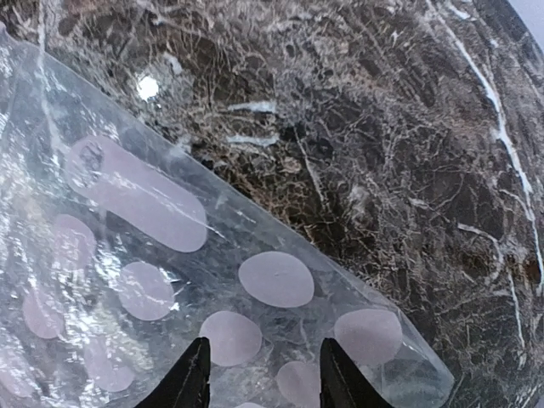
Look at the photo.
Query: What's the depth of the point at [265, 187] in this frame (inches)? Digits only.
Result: 5.3
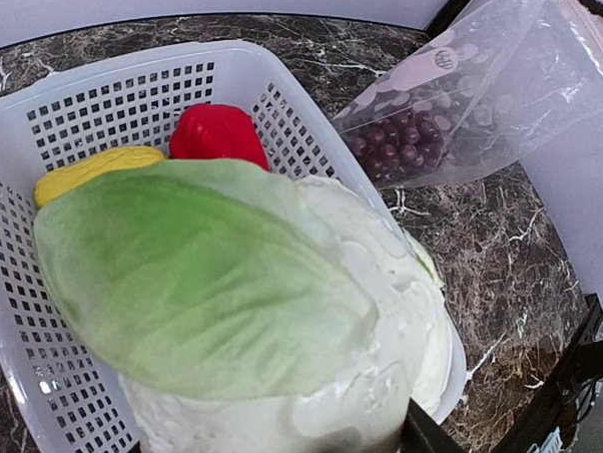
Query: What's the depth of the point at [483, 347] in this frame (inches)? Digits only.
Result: 14.6
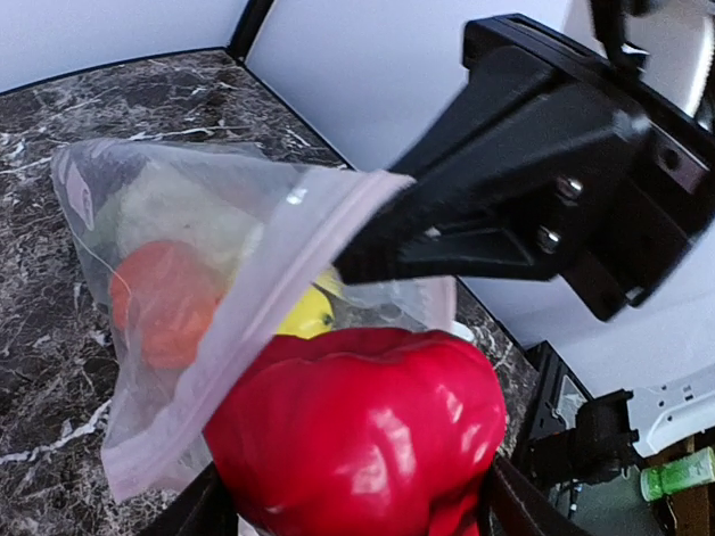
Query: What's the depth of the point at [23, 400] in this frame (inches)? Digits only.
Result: 7.5
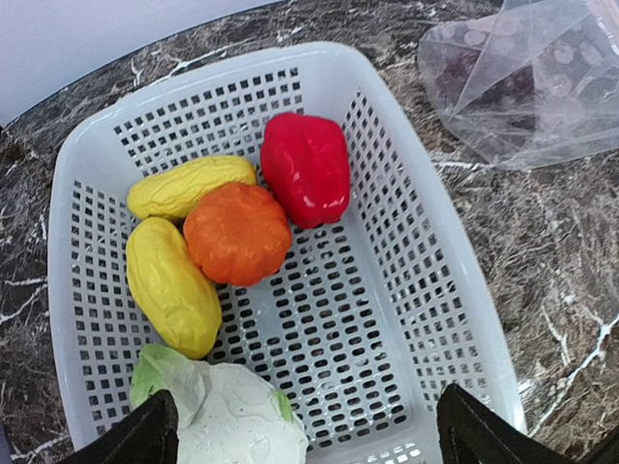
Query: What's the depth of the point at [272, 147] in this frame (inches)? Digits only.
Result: 9.8
